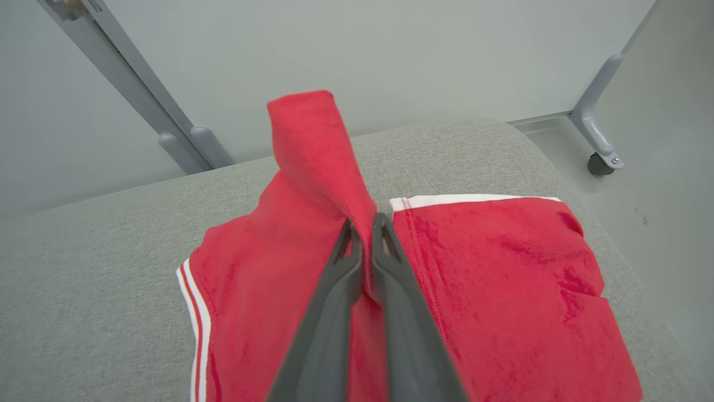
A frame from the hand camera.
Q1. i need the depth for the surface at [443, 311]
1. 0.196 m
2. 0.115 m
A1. 1

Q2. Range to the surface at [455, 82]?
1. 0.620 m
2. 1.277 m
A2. 1

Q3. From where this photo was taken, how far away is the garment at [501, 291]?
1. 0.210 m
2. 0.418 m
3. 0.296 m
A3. 1

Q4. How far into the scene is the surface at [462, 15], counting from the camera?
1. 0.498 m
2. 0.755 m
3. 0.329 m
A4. 1

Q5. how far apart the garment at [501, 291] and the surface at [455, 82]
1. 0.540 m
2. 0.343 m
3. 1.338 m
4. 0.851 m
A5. 1

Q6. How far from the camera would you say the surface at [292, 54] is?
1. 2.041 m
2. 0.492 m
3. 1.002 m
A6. 2

